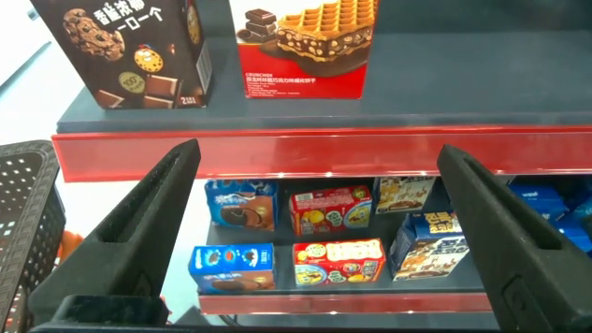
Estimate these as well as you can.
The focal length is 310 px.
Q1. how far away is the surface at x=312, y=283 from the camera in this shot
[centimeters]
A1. Approx. 52 centimetres.

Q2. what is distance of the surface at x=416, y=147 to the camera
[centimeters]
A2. Approx. 23 centimetres.

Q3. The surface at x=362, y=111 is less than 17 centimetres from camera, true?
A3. No.

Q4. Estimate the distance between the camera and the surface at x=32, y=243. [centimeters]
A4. Approx. 24 centimetres.

